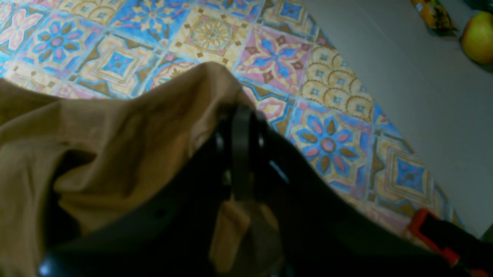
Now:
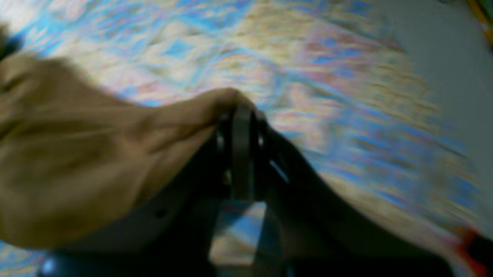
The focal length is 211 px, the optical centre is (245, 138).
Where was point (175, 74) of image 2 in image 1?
[114, 88]
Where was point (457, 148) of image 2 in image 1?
[388, 130]
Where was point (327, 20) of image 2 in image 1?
[262, 24]
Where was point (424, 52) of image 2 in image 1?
[352, 46]
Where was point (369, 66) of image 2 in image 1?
[304, 63]
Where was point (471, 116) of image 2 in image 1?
[397, 99]
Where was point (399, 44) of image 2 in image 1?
[330, 40]
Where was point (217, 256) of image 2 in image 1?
hidden
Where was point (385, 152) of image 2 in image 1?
[325, 142]
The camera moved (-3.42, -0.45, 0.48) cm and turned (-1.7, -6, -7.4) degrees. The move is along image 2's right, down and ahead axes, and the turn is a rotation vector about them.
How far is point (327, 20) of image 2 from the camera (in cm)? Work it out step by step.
Match in image 1: (262, 24)
Lens distortion: small
With the camera's turn undone = (262, 24) rotated by (1.7, 6, 7.4) degrees = (301, 18)
Parallax in x = 301 − 327 = -26 px
Pixels from centre = 301 − 245 = 56 px
Depth = (focal length × move right − pixels from centre × move ahead) / parallax = (211 × (-3.42) − 56 × 0.48) / (-26) = (-721.62 − 26.88) / (-26) = -748.5 / (-26) = 28.8 cm
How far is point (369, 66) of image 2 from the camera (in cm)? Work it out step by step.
Match in image 1: (304, 63)
Lens distortion: small
With the camera's turn undone = (304, 63) rotated by (1.7, 6, 7.4) degrees = (340, 63)
Parallax in x = 340 − 369 = -29 px
Pixels from centre = 340 − 245 = 95 px
Depth = (focal length × move right − pixels from centre × move ahead) / parallax = (211 × (-3.42) − 95 × 0.48) / (-29) = (-721.62 − 45.6) / (-29) = -767.22 / (-29) = 26.5 cm
